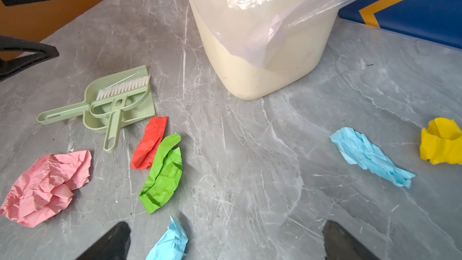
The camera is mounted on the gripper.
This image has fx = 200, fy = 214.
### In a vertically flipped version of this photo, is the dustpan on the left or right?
left

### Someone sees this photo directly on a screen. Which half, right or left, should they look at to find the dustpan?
left

